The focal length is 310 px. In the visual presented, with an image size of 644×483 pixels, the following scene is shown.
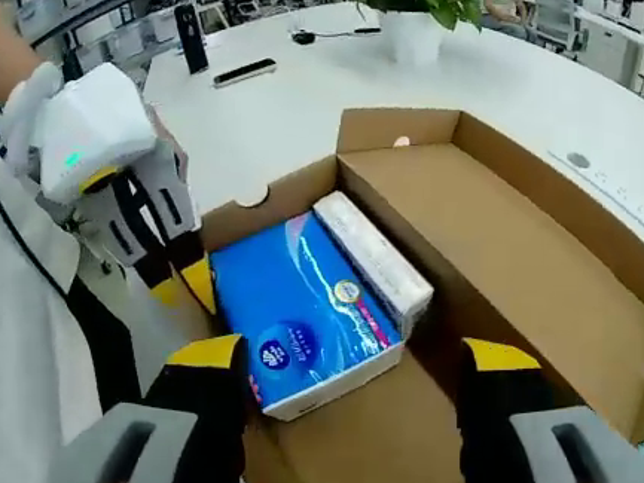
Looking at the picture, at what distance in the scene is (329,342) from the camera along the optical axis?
0.178 meters

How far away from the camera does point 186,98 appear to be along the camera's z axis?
62.0 centimetres

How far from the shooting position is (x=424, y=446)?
17.4cm

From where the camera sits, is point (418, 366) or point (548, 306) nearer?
point (548, 306)

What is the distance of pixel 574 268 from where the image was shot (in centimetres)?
18.3

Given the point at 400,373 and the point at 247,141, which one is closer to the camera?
the point at 400,373

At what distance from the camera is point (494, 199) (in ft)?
0.768

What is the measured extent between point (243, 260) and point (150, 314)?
137 mm

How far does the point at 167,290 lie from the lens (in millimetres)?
200

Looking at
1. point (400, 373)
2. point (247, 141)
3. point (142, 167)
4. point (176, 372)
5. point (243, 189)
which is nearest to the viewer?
point (176, 372)

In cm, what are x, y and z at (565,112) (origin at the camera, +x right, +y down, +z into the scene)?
(44.9, -22.4, 41.2)

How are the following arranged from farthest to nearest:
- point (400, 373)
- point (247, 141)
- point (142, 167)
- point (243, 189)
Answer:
point (247, 141) → point (243, 189) → point (400, 373) → point (142, 167)

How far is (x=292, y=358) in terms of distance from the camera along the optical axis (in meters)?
0.175

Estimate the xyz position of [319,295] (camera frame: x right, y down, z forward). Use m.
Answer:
(-0.002, 0.034, 0.200)

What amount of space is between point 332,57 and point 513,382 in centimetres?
76.5

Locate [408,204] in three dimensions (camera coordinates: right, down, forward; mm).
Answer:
(58, -24, 205)

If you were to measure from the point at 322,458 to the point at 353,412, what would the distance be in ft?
0.136

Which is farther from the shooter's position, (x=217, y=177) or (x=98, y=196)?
(x=217, y=177)

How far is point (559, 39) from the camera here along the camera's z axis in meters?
1.857

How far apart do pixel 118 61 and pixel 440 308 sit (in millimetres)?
2192

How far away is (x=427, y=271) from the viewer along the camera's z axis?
188mm

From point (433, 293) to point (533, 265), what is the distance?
0.074 m

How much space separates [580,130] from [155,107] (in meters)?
0.893
